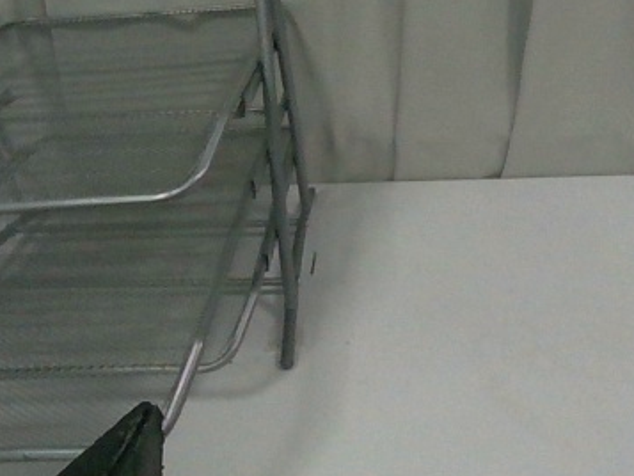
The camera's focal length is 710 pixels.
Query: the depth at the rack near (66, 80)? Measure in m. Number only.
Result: 0.643
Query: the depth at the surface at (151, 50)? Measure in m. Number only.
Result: 0.676
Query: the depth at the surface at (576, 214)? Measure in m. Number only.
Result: 0.664
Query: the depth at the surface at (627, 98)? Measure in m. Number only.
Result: 0.679
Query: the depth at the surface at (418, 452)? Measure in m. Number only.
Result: 0.431
